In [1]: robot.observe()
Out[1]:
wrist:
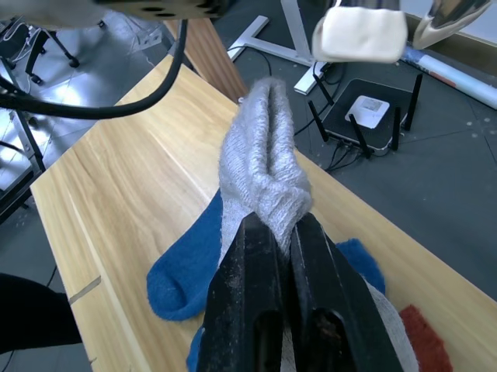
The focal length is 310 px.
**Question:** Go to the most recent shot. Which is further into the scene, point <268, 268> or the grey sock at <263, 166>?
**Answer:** The grey sock at <263, 166>

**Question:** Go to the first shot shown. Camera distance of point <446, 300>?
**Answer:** 207 mm

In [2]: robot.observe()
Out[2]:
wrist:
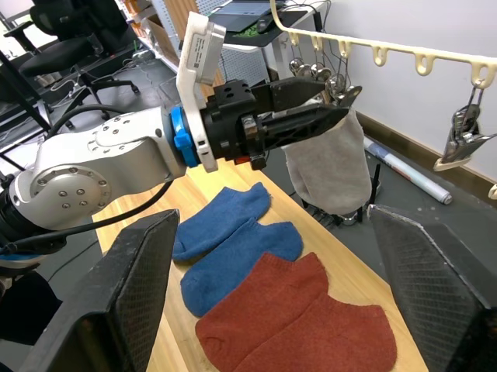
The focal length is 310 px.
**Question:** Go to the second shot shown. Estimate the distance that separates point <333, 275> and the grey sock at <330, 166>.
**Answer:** 131 mm

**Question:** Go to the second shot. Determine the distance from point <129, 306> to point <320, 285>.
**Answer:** 324 mm

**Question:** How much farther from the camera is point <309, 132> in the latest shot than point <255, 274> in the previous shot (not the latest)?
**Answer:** 187 mm

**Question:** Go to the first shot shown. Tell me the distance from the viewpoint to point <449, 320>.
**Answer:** 201 mm

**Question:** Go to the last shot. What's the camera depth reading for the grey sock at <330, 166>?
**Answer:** 357 mm

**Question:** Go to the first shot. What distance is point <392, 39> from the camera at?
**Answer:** 88 mm

